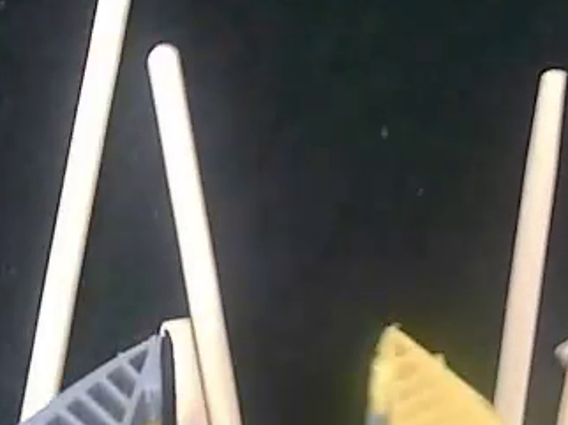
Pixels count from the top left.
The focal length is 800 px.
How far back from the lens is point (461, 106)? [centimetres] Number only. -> 16.6
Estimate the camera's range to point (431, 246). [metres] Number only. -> 0.160
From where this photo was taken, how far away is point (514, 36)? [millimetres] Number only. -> 170
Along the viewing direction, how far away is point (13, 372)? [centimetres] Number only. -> 14.1
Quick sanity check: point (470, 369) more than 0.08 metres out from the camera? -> yep
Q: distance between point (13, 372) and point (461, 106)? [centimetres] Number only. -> 10.1
